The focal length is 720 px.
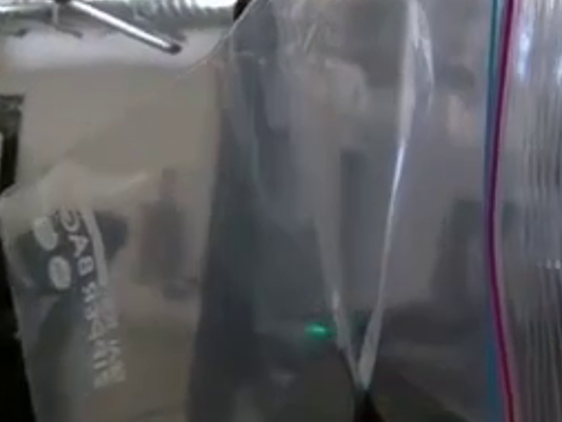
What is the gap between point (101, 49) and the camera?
5273 millimetres

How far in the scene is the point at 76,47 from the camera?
528.9 cm

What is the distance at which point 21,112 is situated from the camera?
17.507 ft

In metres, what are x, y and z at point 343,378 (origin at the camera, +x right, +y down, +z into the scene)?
(0.008, 0.021, 0.091)

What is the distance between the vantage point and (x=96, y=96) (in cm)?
525.6

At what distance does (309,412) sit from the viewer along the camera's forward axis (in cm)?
8.0

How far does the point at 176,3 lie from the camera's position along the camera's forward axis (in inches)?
175.26

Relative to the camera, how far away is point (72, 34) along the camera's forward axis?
208.72 inches

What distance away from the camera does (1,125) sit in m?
5.37
